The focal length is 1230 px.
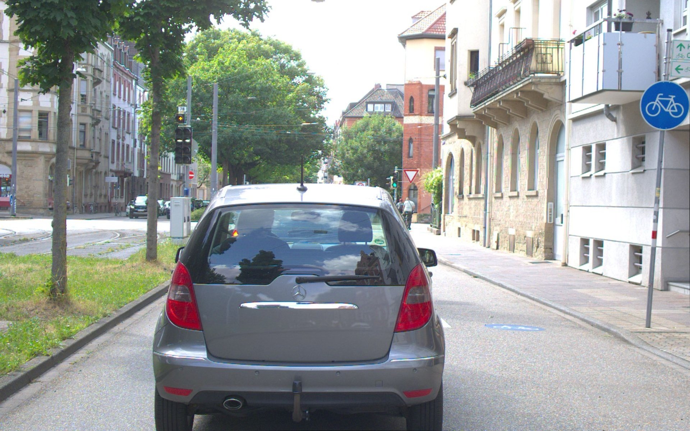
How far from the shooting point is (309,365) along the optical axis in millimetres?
7009

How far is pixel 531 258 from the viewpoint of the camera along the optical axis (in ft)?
110

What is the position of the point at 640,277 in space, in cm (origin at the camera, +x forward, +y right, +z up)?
(2366, 571, -128)

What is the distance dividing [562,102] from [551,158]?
1.95m

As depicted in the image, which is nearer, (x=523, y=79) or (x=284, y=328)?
(x=284, y=328)

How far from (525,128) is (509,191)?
3.70m

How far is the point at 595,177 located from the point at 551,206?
5.32m

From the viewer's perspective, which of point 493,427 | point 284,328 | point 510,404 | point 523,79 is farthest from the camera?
point 523,79

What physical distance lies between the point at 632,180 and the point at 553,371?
45.3ft

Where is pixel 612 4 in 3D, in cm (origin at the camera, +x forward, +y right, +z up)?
(2696, 591, 450)

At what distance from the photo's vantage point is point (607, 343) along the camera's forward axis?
1395 cm

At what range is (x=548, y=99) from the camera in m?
32.2

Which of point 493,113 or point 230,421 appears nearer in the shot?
point 230,421

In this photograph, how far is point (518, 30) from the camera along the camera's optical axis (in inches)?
1544

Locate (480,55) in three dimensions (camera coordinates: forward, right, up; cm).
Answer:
(4362, 489, 548)

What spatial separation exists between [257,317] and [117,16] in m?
9.39

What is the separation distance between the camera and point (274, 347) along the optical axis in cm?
700

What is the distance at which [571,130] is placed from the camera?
3162 cm

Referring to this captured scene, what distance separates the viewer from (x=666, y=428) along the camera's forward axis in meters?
8.65

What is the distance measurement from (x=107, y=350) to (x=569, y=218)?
21.2 meters

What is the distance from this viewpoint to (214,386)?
7006 mm

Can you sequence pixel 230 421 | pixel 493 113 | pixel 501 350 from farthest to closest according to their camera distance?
1. pixel 493 113
2. pixel 501 350
3. pixel 230 421

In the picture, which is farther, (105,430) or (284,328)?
(105,430)
